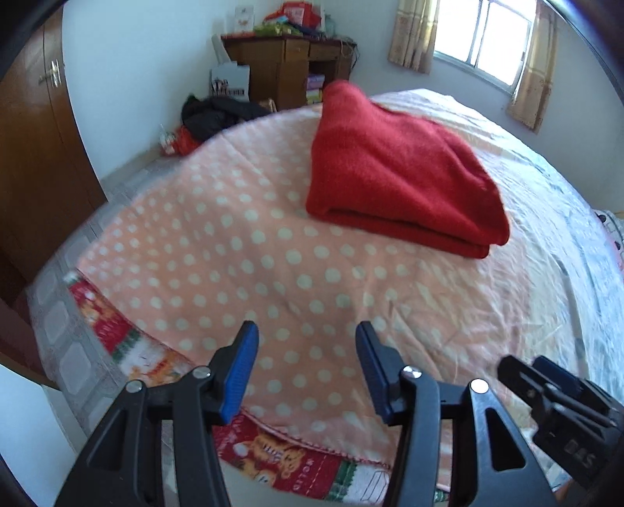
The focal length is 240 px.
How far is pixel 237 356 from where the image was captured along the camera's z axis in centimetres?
8.4

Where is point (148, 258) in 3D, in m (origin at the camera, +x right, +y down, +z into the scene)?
(-0.141, -0.007, 0.181)

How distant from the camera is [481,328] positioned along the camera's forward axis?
0.154m

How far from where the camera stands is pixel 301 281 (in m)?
0.163

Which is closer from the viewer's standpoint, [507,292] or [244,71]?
[507,292]

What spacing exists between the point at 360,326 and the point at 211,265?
12.8 centimetres

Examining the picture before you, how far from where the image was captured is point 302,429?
0.139 metres

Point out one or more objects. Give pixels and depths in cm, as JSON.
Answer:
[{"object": "red sweater", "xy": [398, 172], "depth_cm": 17.3}, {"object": "pink dotted bedspread", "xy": [242, 265], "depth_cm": 17.3}]

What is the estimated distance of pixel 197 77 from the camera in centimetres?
118.1

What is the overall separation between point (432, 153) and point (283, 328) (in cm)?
21.5

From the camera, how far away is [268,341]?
167 millimetres

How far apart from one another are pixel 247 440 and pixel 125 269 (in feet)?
0.579

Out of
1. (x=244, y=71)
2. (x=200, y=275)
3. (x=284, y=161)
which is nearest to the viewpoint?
(x=200, y=275)

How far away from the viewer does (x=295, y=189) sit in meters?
0.190

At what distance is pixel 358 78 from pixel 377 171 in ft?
8.317

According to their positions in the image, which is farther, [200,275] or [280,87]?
[280,87]

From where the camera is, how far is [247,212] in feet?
0.571

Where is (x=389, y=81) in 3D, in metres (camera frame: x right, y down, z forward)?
(0.827, -1.805, 1.705)
